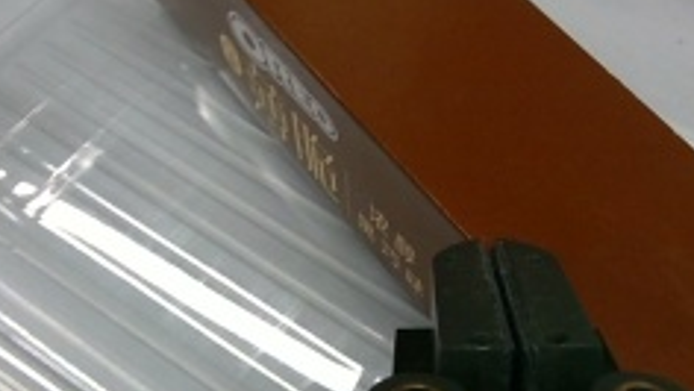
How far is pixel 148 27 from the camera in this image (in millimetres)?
208

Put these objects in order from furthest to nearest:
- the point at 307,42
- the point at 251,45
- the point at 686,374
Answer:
the point at 251,45
the point at 307,42
the point at 686,374

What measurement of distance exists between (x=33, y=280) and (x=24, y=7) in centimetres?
9.1

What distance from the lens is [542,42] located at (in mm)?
126

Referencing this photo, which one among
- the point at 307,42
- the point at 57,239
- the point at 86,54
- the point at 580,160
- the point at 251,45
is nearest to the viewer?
the point at 580,160

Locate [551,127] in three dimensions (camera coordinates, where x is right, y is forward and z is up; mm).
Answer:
(37, 112, 12)

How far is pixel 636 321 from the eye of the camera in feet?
0.29

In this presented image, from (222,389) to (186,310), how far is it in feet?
0.07

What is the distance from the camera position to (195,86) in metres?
0.20

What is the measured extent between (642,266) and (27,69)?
0.595 feet

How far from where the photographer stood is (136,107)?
19.5cm

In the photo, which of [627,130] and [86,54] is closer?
[627,130]

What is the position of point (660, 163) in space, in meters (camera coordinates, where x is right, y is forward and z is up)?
(0.054, 0.105, 0.006)

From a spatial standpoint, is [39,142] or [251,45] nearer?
[251,45]

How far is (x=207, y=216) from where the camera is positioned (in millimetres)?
178

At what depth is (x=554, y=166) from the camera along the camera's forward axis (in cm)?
10.7

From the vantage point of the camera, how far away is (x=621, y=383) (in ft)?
0.22

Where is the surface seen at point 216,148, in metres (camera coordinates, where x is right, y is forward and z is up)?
(-0.036, 0.187, 0.013)

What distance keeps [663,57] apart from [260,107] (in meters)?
0.13

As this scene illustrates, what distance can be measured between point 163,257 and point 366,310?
0.05 m

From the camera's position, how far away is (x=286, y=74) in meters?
0.14

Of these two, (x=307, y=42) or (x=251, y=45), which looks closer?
(x=307, y=42)

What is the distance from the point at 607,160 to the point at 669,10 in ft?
0.43
